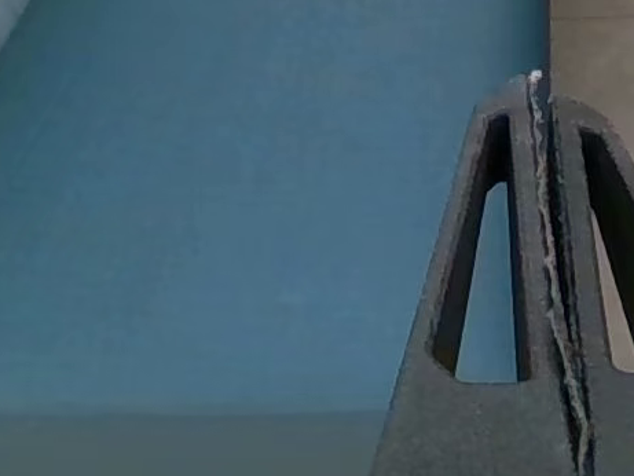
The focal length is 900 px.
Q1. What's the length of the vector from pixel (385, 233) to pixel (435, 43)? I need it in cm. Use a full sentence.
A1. A straight line from pixel (385, 233) to pixel (435, 43) would be 19.5 cm long.

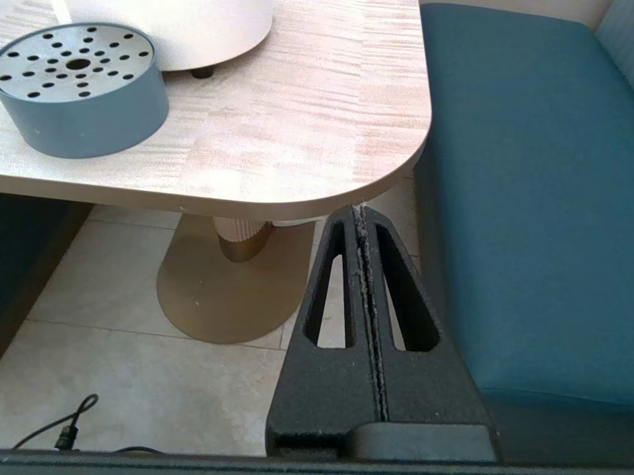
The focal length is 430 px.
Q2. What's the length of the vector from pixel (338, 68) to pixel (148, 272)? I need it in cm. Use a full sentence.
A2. A straight line from pixel (338, 68) to pixel (148, 272) would be 84.6 cm long.

